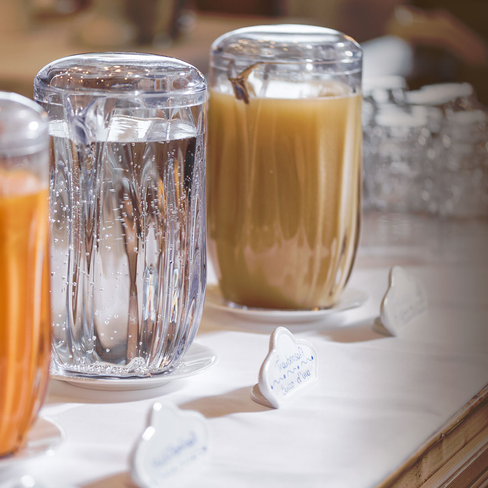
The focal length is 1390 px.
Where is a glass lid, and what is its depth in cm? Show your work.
Pixel: (123, 78)
Opposite edges: (36, 77), (206, 83)
Span in pixels = √((206 - 36)² + (83 - 77)²) = 170 px
Real span ≈ 13.2 cm
Depth = focal length × real span / span in pixels = 1390 × 13.2 / 170 = 107.9 cm
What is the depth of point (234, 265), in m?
1.331
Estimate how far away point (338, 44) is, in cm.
130.0
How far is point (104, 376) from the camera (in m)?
1.096
